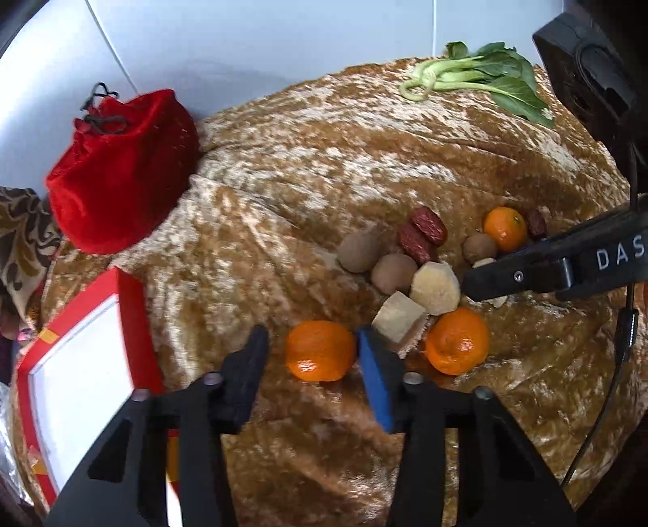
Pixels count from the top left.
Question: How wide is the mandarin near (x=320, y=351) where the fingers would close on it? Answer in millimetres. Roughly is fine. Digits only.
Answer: 33

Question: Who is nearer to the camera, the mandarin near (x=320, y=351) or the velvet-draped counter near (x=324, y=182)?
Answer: mandarin

